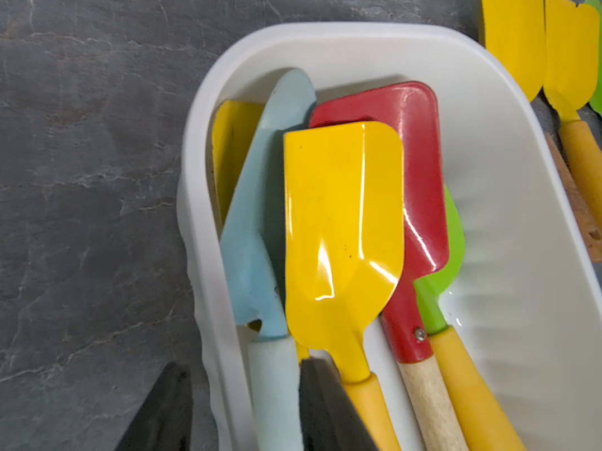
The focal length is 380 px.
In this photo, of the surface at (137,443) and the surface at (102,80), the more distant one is the surface at (102,80).
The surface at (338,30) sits 13.9 centimeters from the camera.
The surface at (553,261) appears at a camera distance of 19.8 centimeters.
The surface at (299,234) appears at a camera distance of 14.9 centimeters.
